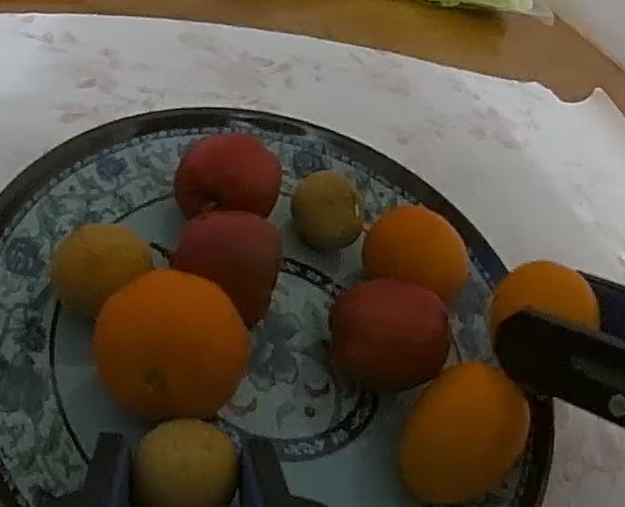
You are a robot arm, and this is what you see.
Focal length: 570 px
Prompt: How distant is pixel [153, 462] from pixel [322, 114]?
Options: 66.5 cm | 18.8 cm | 10.0 cm | 35.4 cm
Response: 18.8 cm

Prompt: Depth check: is pixel [125, 345] in front of pixel [295, 477] from the camera's point of view?
Options: Yes | No
Response: Yes

Prompt: What is the distance between pixel [295, 477] and pixel [431, 404], measured point to point?
Options: 10.8 cm | 7.7 cm | 5.5 cm | 3.9 cm
Response: 3.9 cm

Prompt: How far does pixel [322, 114] lie from the point of view of this shot?
Options: 25.6 cm | 14.8 cm
Response: 25.6 cm

Prompt: between pixel [431, 404] and pixel [140, 67] which is further from camera
Options: pixel [431, 404] | pixel [140, 67]
Response: pixel [140, 67]

